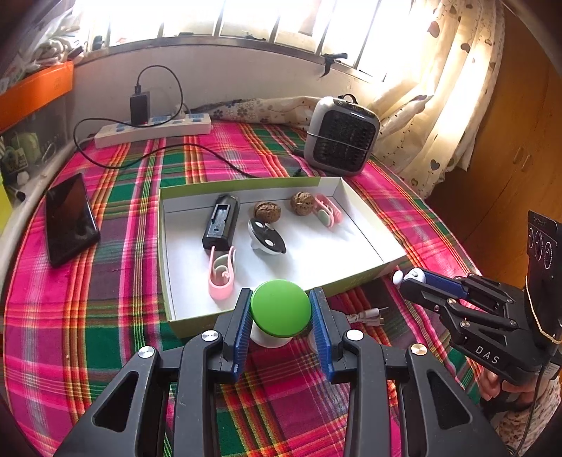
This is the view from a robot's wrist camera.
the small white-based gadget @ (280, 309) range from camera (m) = 0.104
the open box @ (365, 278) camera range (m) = 0.201
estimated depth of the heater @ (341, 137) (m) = 0.320
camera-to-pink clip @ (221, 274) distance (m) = 0.173
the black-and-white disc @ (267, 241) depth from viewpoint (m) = 0.199
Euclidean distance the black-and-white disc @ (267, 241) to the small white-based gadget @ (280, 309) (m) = 0.102
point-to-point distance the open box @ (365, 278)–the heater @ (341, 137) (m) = 0.239
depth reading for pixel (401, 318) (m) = 0.198
